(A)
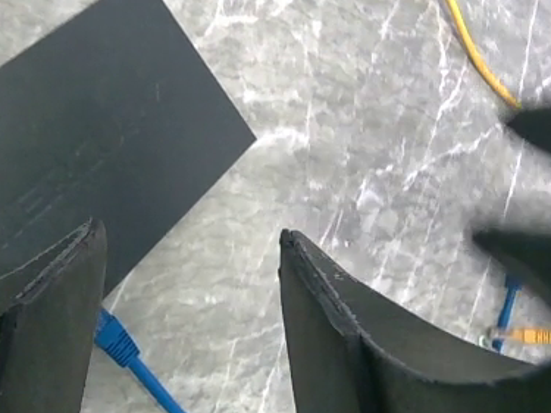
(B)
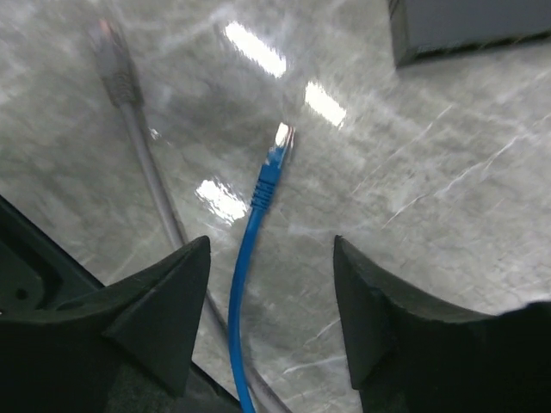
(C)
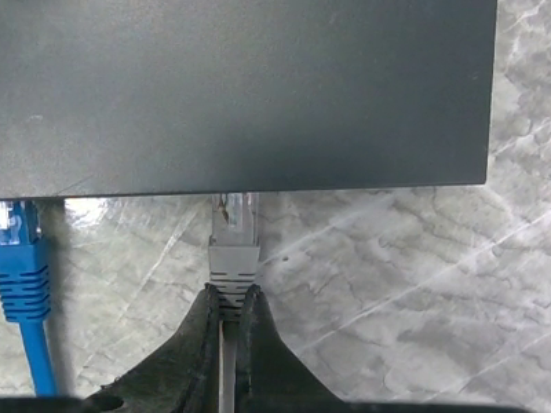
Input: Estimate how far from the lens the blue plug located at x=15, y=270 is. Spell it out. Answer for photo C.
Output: Fourteen centimetres.
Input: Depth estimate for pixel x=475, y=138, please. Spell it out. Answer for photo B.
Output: Sixteen centimetres.
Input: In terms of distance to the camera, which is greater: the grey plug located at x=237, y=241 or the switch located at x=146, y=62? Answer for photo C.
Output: The grey plug.
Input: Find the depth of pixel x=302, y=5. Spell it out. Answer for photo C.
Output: Twelve centimetres.
